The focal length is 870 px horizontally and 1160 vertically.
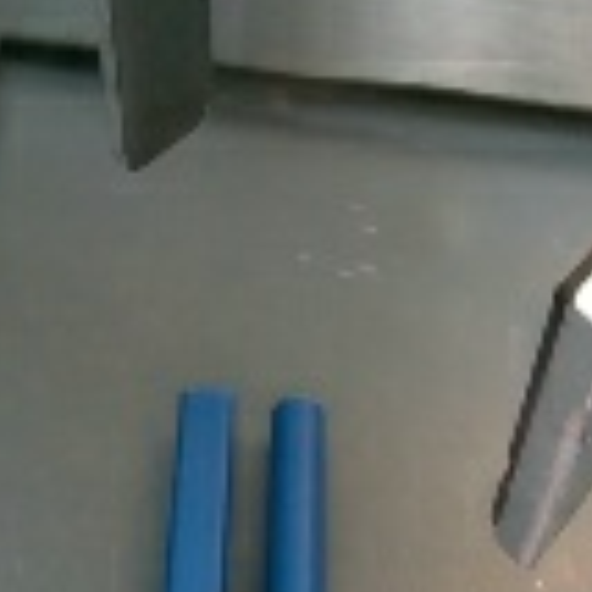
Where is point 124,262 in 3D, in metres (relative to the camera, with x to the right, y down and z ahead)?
(-0.053, -0.007, 0.271)

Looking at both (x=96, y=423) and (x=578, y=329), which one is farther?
(x=96, y=423)

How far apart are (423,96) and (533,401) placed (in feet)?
0.65

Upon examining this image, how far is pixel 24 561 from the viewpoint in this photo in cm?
21.8

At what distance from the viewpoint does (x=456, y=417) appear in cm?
25.1

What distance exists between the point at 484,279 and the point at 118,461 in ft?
0.40

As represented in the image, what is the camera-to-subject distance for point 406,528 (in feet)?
0.76

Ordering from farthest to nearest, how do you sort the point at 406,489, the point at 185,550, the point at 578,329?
the point at 406,489 > the point at 185,550 > the point at 578,329

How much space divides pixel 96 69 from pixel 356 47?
0.298ft

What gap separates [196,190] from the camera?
0.943 feet

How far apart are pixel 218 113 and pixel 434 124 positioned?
0.246 ft

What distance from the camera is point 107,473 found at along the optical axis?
23.3cm

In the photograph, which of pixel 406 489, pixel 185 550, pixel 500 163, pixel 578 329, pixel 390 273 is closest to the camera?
pixel 578 329

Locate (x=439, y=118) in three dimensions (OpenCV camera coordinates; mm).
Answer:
(50, -45, 314)

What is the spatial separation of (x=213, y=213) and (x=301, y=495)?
91 mm

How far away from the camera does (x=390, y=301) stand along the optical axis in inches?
10.65

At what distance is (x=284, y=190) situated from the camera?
291 mm

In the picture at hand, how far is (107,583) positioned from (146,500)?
0.068ft

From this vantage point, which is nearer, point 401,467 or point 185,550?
point 185,550

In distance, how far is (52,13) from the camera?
0.994ft

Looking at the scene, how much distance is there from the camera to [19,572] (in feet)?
0.71

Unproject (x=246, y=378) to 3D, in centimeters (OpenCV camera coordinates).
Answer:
(-1.5, 1.8, 25.2)

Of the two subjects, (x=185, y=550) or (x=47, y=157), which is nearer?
(x=185, y=550)
